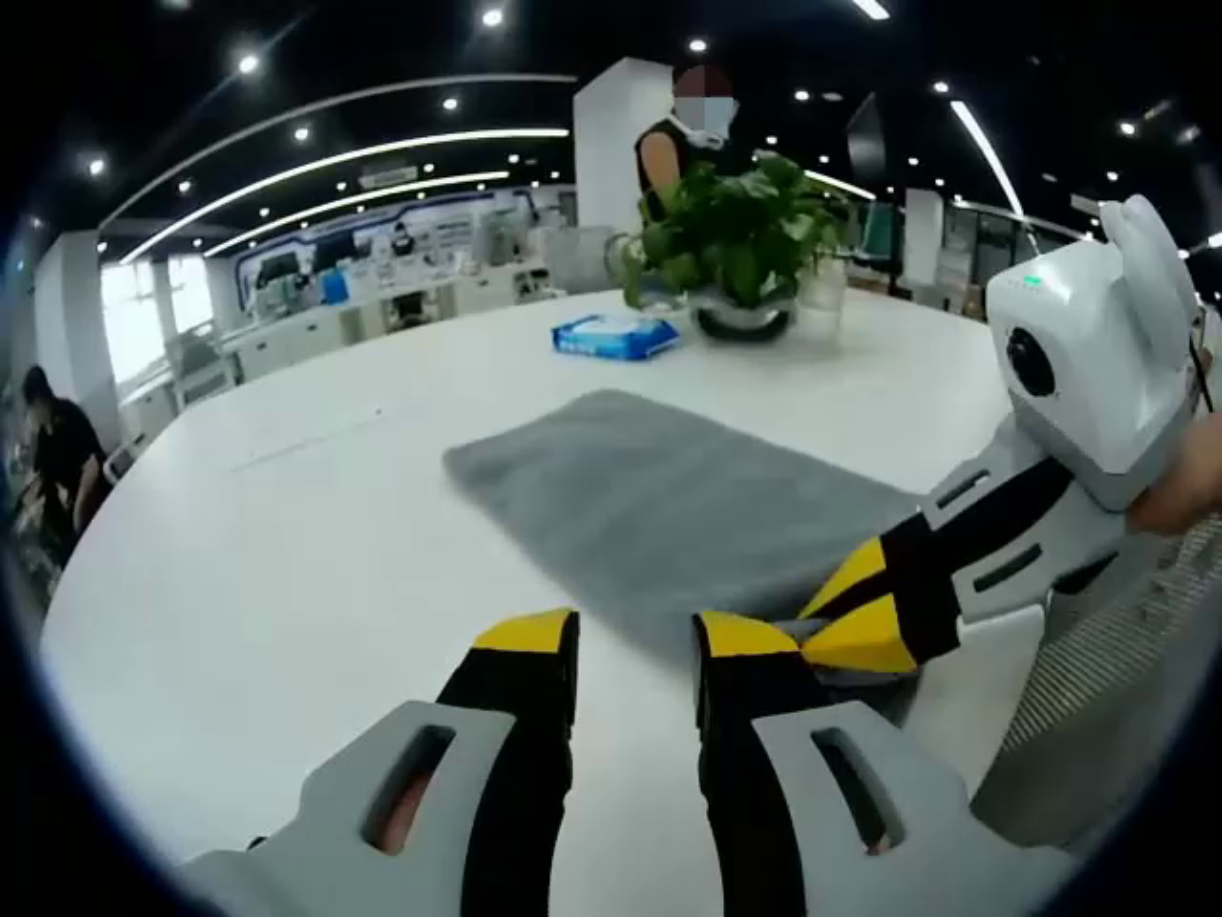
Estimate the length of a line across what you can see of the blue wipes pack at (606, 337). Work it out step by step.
True span ≈ 18.9 cm
Endpoints: (550, 335), (676, 340)
Span in pixels = √((676 − 550)² + (340 − 335)²) = 126 px
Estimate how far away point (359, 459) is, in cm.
34.3
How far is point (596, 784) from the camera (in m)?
0.115
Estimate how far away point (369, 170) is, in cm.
381.7
